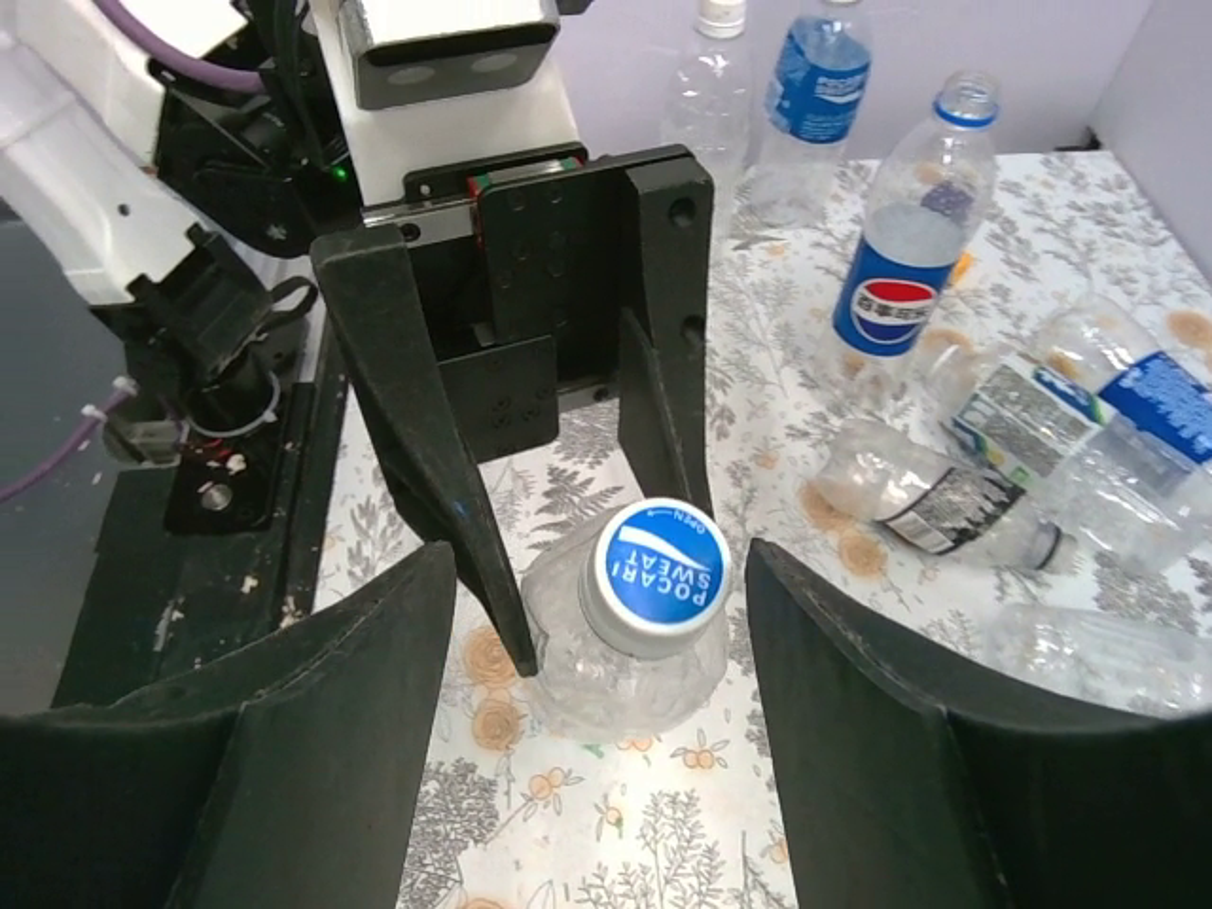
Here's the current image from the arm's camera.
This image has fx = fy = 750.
Suppose the photo is turned upside down. Does the cap at (658, 572) end up nearer the bottom than the Pepsi bottle at (932, 190)?
(A) no
(B) yes
-> (A)
Pushing it away from the image centre, which direction does the Pepsi bottle at (932, 190) go: left or right?
(A) right
(B) left
-> (A)
Suppose the picture is spun 180°: on which side of the cap at (658, 572) does the Pepsi bottle at (932, 190) land, right or left?
(A) right
(B) left
-> (B)
If the robot must leave behind whichever item appears nearer the top of the photo, which of the cap at (658, 572) or the Pepsi bottle at (932, 190) does it take?
(A) the cap
(B) the Pepsi bottle
-> (A)
Would a camera move just long enough to touch the cap at (658, 572) be too short to touch the Pepsi bottle at (932, 190)?
(A) yes
(B) no
-> (A)
To stretch a string straight from the camera to one object, which needs the shorter string, the Pepsi bottle at (932, 190) or the cap at (658, 572)?
(A) the Pepsi bottle
(B) the cap
-> (B)
